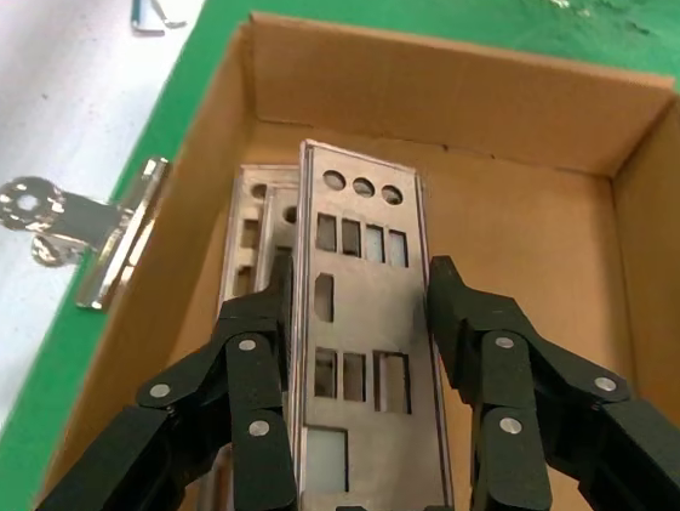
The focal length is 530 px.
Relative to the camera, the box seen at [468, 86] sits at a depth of 229 mm.
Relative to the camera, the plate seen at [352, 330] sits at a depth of 147 mm.
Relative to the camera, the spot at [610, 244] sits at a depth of 238 mm.
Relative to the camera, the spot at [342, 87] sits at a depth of 240 mm.
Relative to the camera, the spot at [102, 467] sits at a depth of 84 mm.
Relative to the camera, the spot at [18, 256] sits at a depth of 331 mm.
